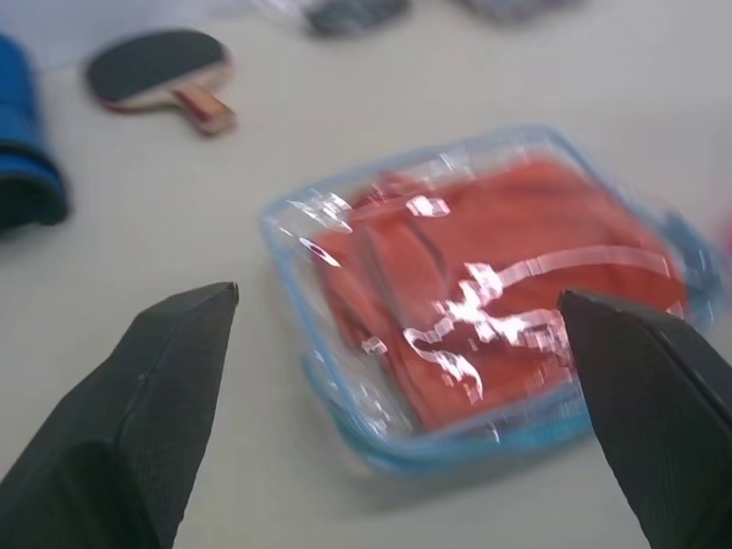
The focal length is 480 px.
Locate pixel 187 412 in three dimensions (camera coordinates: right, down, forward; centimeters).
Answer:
(-2.7, 2.1, 7.3)

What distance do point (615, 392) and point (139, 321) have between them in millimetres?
79

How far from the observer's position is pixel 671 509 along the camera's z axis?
6.6 centimetres

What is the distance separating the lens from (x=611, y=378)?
0.081m

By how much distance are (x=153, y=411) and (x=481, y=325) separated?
0.621ft

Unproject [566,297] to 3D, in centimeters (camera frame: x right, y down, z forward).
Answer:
(4.2, 0.5, 10.0)

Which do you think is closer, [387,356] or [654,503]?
[654,503]

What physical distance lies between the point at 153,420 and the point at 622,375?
72 millimetres

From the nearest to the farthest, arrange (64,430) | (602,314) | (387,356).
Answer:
(64,430) < (602,314) < (387,356)

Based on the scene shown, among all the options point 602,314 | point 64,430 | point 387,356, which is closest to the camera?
point 64,430

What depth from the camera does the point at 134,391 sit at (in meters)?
0.061

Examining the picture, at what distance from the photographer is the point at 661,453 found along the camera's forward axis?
0.068 meters

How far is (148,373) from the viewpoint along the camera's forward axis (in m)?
0.064

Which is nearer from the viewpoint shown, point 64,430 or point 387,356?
point 64,430

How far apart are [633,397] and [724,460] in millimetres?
17

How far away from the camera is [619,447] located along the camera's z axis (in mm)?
79

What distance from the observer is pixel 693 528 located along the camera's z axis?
6.2 cm

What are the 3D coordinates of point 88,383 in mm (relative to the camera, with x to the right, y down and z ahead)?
(-37, 15, 64)

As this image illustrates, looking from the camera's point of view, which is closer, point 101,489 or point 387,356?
point 101,489

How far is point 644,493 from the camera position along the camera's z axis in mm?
72

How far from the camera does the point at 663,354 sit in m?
0.069

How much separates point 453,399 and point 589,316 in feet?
0.451
